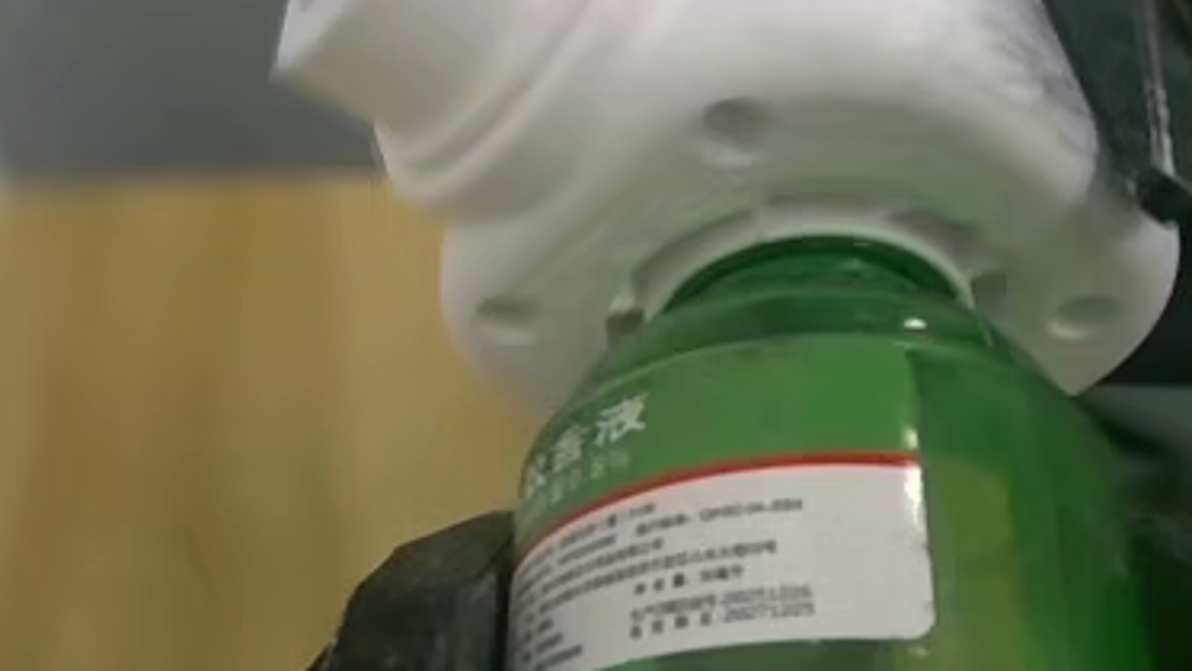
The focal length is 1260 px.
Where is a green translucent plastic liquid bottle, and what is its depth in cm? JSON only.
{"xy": [832, 669], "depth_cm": 6.3}
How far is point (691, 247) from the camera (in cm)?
9.2
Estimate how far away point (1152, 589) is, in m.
0.08
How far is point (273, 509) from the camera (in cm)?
41.4
